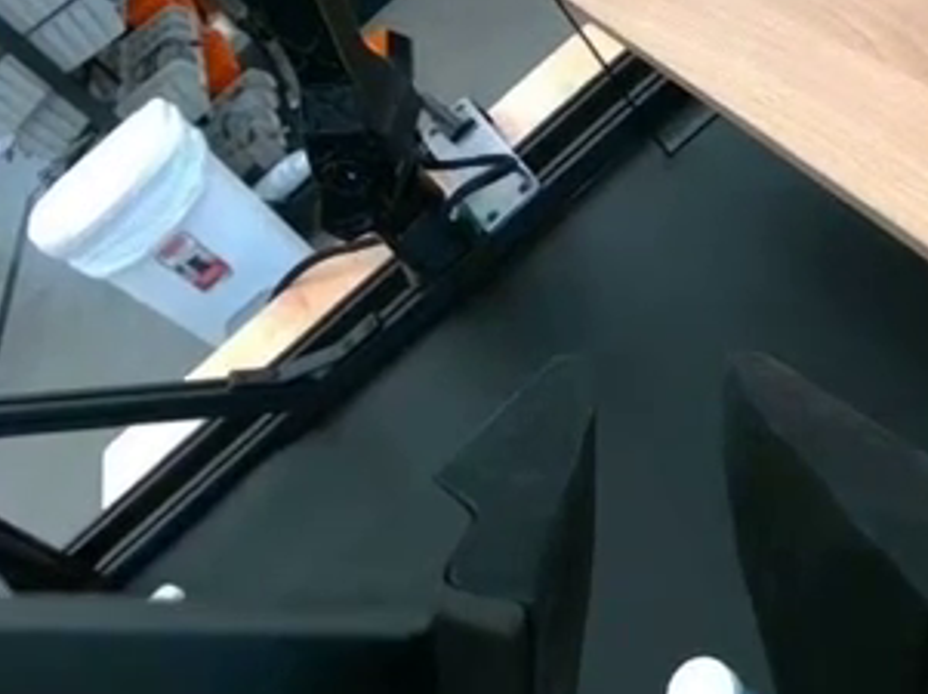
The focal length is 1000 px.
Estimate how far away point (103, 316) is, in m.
3.203
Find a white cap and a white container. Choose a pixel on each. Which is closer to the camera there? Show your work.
White cap: at (701, 692), depth ≈ 34.1 cm
White container: at (146, 217), depth ≈ 230.6 cm
Compare the depths: 34.1 < 230.6
Answer: white cap
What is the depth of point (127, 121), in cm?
240.6
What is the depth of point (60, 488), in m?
2.507
